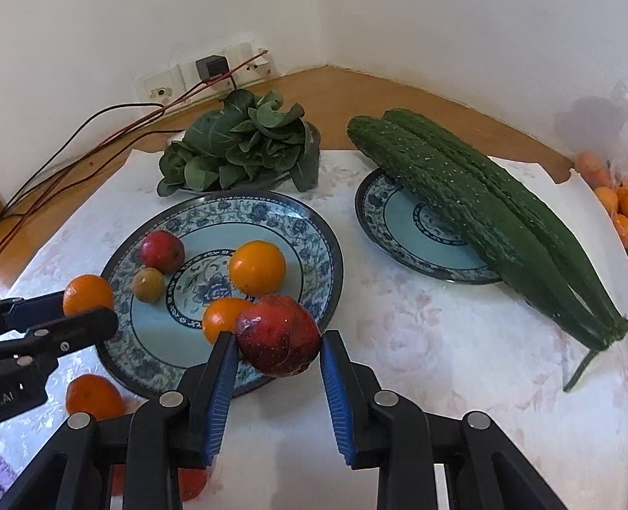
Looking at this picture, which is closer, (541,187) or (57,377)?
(57,377)

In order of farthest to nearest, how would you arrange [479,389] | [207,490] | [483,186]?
[483,186]
[479,389]
[207,490]

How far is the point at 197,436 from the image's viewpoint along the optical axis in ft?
0.214

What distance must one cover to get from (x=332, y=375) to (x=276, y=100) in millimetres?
254

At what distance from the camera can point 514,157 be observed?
316 millimetres

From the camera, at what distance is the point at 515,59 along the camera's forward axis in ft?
1.009

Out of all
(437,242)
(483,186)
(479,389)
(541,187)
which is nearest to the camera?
(479,389)

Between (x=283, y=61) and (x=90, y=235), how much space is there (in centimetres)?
53.5

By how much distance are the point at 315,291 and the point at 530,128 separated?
0.412 meters

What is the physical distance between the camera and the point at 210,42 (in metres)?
0.470

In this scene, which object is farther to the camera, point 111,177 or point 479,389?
point 111,177

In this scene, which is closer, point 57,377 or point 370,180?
point 57,377

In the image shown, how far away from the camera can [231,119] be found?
9.58 inches

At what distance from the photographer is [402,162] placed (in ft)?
0.725

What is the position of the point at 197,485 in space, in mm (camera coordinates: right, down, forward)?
(-49, 104, 106)

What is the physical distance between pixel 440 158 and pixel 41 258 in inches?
15.81

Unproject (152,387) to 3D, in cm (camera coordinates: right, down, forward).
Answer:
(-8.6, 7.3, 14.3)

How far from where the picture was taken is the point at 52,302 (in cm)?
13.8

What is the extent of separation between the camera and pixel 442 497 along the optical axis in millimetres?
103

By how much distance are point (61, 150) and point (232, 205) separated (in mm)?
395

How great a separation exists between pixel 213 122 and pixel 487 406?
11.44 inches

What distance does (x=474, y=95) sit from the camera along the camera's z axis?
1.325ft

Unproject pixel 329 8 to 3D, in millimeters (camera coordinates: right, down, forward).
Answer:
(49, -525, 520)
